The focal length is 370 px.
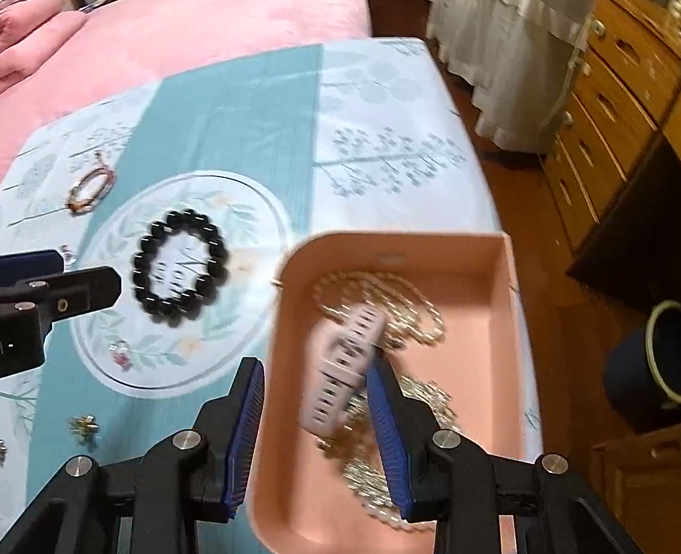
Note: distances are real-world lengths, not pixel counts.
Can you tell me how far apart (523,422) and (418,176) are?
20.4 centimetres

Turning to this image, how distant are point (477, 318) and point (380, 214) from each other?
0.344 feet

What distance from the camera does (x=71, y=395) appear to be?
0.725ft

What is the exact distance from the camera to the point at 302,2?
0.80m

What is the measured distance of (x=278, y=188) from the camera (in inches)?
11.61

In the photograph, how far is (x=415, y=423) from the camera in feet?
0.29

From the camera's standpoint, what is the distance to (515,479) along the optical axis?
70mm

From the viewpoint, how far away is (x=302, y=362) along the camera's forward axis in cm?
21.8

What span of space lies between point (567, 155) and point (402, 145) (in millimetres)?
843

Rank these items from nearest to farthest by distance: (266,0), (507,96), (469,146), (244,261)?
(244,261)
(469,146)
(266,0)
(507,96)

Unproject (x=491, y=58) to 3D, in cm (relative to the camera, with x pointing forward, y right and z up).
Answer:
(99.9, 51.4, 72.2)

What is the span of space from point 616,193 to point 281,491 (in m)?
0.88

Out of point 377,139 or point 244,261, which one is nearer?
point 244,261

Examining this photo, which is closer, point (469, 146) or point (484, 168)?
point (469, 146)

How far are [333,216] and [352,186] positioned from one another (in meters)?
0.03

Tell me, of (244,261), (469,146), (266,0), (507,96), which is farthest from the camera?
(507,96)

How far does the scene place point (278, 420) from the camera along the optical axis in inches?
7.36

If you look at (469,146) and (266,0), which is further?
(266,0)

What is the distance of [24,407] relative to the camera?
216mm

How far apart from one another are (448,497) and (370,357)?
105 millimetres

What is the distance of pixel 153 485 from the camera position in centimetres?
5.9

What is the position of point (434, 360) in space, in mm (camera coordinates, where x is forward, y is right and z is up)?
(216, 58, -50)

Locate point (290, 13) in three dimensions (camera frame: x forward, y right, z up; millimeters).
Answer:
(764, -116, 676)
